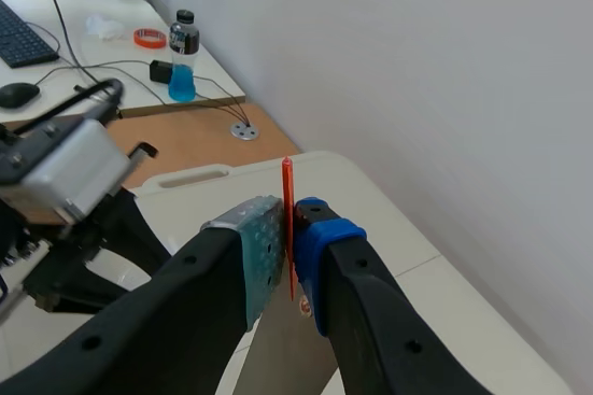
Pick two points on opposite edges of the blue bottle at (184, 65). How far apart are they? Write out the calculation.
Actual span ~ 22.7 cm
Endpoints: (184, 10), (184, 101)
Span in the image = 101 - 10 = 91 px
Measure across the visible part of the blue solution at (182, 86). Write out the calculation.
Actual span ~ 9.2 cm
Endpoints: (182, 65), (182, 101)
Span in the image = 101 - 65 = 36 px
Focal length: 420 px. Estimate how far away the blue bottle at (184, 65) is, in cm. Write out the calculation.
Distance from the camera = focal length * actual span / span in the image = 420 * 22.7 / 91 = 104.8 cm
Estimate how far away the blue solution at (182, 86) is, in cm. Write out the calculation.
Distance from the camera = focal length * actual span / span in the image = 420 * 9.2 / 36 = 107.3 cm
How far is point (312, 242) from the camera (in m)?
0.105
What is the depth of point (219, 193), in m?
0.599
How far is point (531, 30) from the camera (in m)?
0.578
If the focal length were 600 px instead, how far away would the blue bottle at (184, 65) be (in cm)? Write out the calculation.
Distance from the camera = focal length * actual span / span in the image = 600 * 22.7 / 91 = 149.7 cm
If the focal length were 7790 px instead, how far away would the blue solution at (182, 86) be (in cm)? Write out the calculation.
Distance from the camera = focal length * actual span / span in the image = 7790 * 9.2 / 36 = 1990.8 cm
